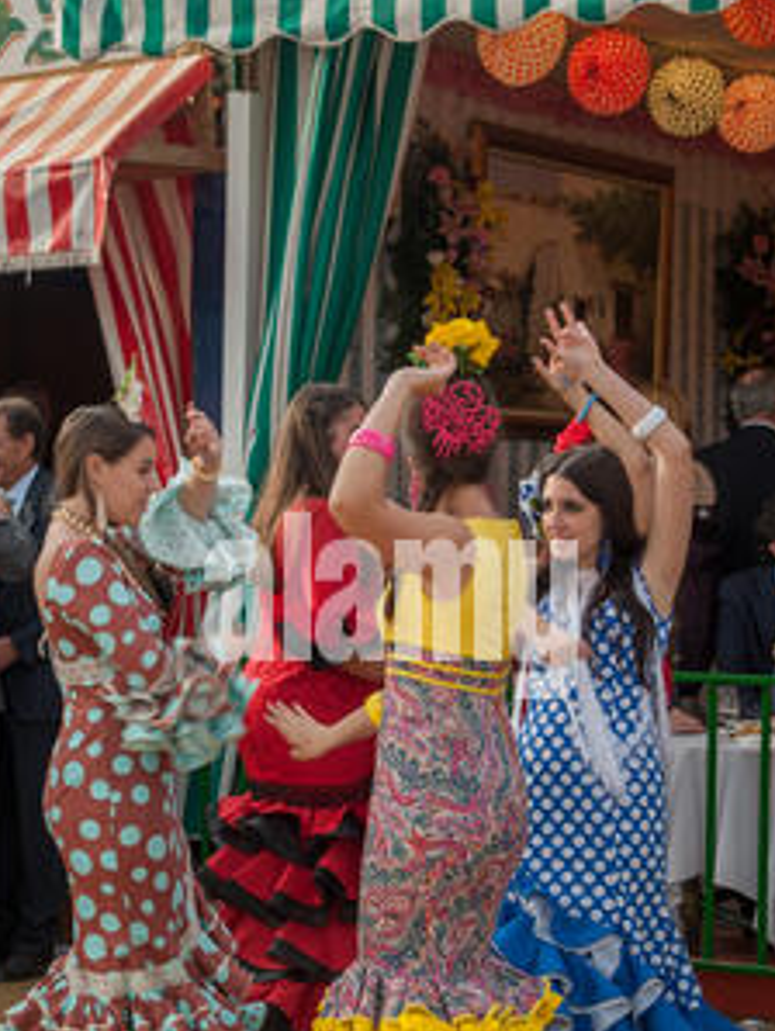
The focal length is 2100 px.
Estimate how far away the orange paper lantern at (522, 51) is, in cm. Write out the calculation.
Edges: (476, 45), (566, 45)
True size: about 32.1 cm
Apparent size = 566 - 476 = 90 px
Depth = focal length * true size / apparent size = 2100 * 32.1 / 90 = 749.0 cm
